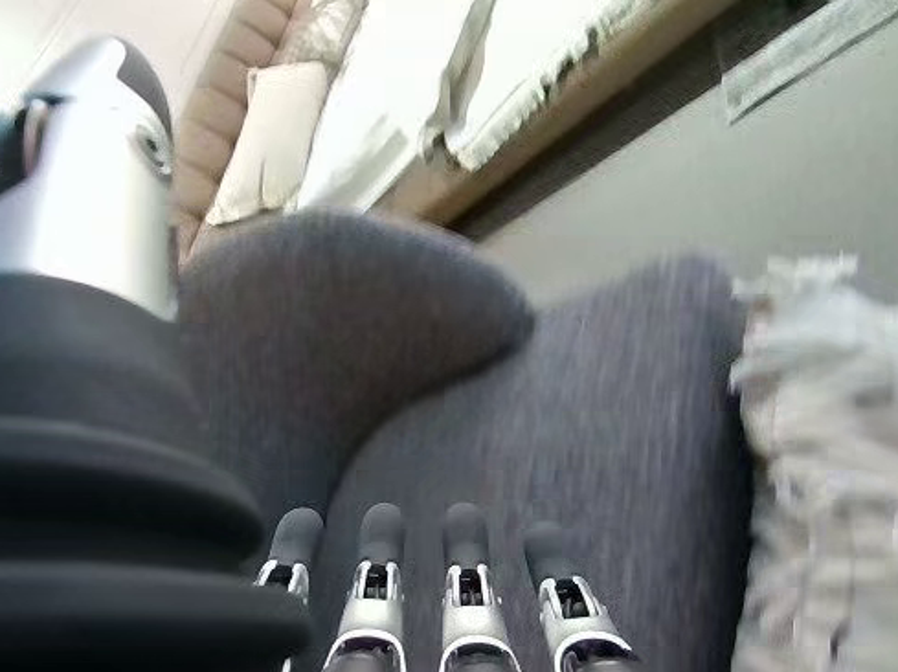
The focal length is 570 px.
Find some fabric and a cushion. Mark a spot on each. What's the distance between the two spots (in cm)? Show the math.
Fabric: pixel (267, 166), depth ≈ 212.9 cm
Cushion: pixel (320, 35), depth ≈ 224.6 cm
Gap in the image plane ≈ 56.6 cm
Depth gap = 224.6 − 212.9 = 11.7 cm
Straight-line distance = √(gap in the image plane² + depth gap²) = √(56.6² + 11.7²) = 57.8 cm
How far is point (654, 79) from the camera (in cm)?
120.4
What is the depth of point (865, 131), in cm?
84.1
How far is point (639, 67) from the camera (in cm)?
110.0
